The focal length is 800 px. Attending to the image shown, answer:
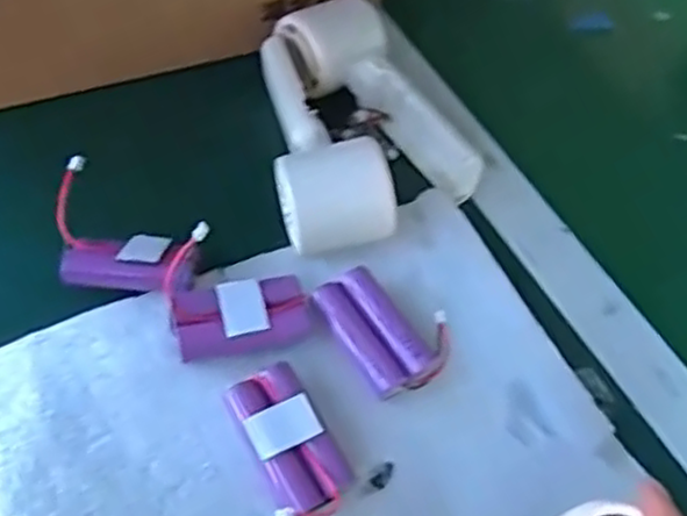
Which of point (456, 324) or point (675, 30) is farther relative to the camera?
point (675, 30)

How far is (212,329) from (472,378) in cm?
13.4

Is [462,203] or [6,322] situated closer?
[6,322]

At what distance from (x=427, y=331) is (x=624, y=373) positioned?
0.108 metres

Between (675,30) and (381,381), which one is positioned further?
(675,30)

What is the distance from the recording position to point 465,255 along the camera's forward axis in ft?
1.453

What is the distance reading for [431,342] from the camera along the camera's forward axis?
41.0 centimetres

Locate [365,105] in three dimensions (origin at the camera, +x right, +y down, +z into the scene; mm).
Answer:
(14, -99, 514)

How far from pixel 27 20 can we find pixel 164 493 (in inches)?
10.95

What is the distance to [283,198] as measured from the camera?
1.437 ft

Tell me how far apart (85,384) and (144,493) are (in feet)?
0.210

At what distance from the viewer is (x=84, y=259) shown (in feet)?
1.369

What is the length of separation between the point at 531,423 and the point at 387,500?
83 mm

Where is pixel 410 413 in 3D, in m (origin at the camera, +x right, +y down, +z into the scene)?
(0.033, 0.076, 0.397)

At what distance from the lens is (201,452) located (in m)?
0.372

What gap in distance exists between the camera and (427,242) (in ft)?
1.474

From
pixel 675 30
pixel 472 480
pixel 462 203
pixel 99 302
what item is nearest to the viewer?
pixel 472 480

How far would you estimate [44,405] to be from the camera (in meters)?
0.382

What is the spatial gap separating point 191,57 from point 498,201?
0.740 feet

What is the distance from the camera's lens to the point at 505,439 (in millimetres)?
393

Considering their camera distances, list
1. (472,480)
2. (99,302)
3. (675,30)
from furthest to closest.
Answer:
1. (675,30)
2. (99,302)
3. (472,480)

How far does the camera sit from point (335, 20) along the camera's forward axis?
51.7cm

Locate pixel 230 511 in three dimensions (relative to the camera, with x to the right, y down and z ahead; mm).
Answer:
(-50, 112, 357)
